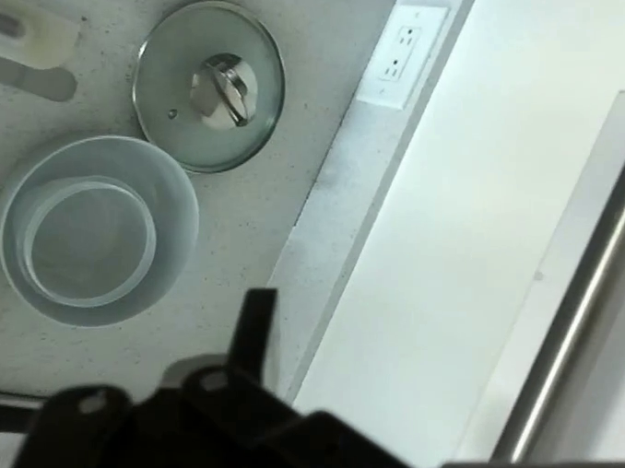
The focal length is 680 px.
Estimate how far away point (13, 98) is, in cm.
58.4
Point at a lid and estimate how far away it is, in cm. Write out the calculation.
Location: (207, 82)
Opposite edges: (149, 36), (271, 133)
Size in the image = sqrt((271 - 149)^2 + (133 - 36)^2) = 156 px
True size ≈ 16.7 cm
Depth = focal length * true size / size in the image = 680 * 16.7 / 156 = 72.8 cm
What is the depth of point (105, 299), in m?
0.611
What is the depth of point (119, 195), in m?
0.609
